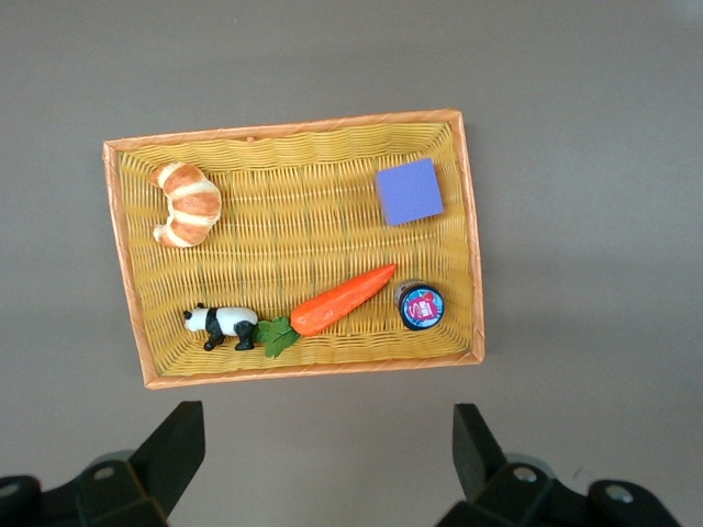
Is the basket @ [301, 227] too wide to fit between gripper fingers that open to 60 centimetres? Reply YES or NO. NO
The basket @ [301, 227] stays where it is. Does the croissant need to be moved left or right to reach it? right
